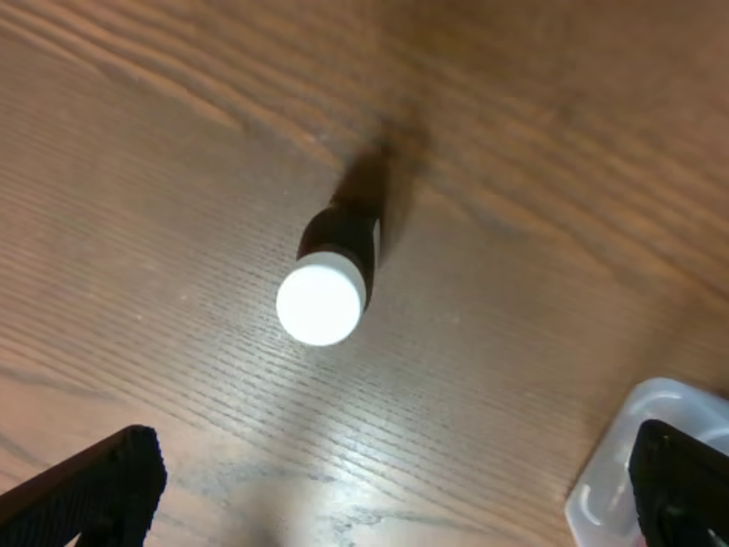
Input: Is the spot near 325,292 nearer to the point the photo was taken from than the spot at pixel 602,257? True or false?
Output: true
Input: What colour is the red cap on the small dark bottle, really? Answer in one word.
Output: White
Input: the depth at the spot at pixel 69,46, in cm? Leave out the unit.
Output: 26.0
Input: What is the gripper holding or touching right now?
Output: The gripper doesn't appear to be holding anything.
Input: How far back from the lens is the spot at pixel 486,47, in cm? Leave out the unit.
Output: 24.5
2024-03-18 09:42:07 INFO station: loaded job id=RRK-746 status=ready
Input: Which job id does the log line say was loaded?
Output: The log line says job id RRK-746 was loaded.
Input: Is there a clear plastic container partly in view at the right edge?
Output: Yes, partly in view.
